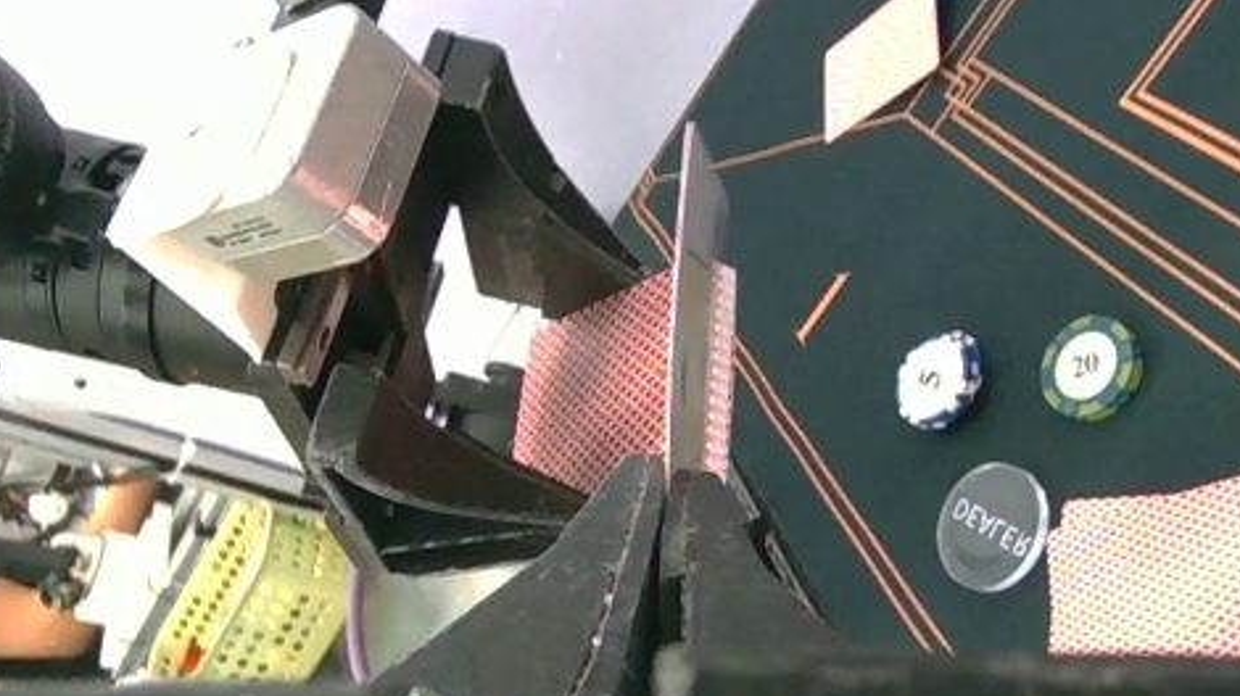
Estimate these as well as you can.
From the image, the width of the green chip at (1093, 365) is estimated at 37 mm.
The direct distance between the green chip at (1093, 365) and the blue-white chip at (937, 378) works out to 73 mm.
